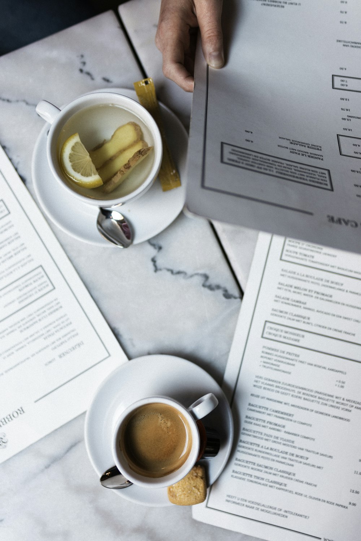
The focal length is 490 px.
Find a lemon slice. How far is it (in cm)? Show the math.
Location: (79, 163)
Edges: (66, 140), (92, 187)
Span in pixels = sqrt((92 - 66)^2 + (187 - 140)^2) = 54 px
Real span ≈ 5.1 cm
Depth = focal length * real span / span in pixels = 490 * 5.1 / 54 = 46.3 cm
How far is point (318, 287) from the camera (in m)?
0.512
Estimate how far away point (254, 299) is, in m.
0.513
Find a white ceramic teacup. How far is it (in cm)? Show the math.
Location: (94, 133)
Edges: (43, 100), (151, 185)
Span in pixels = sqrt((151 - 43)^2 + (185 - 100)^2) = 137 px
Real span ≈ 13.2 cm
Depth = focal length * real span / span in pixels = 490 * 13.2 / 137 = 47.2 cm
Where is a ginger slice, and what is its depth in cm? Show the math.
Location: (116, 143)
Edges: (92, 161), (139, 125)
Span in pixels = sqrt((139 - 92)^2 + (161 - 125)^2) = 59 px
Real span ≈ 5.8 cm
Depth = focal length * real span / span in pixels = 490 * 5.8 / 59 = 48.2 cm
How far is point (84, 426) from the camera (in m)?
0.501
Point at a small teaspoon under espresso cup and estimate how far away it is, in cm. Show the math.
Location: (123, 482)
Edges: (101, 483), (219, 441)
Span in pixels = sqrt((219 - 101)^2 + (483 - 441)^2) = 125 px
Real span ≈ 12.1 cm
Depth = focal length * real span / span in pixels = 490 * 12.1 / 125 = 47.4 cm
